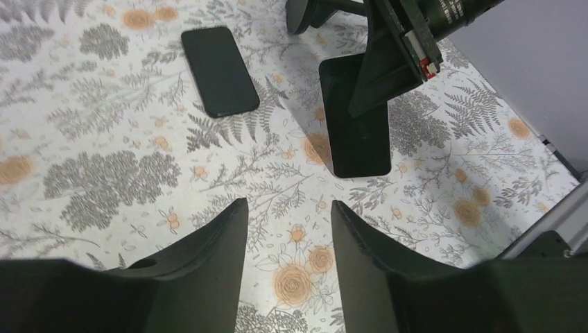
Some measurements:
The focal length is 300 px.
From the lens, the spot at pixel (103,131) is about 13.4 inches away.
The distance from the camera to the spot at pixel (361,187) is 15.1 inches.
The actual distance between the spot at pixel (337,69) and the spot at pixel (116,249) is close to 11.4 inches.
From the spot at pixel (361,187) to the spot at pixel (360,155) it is 1.9 inches.
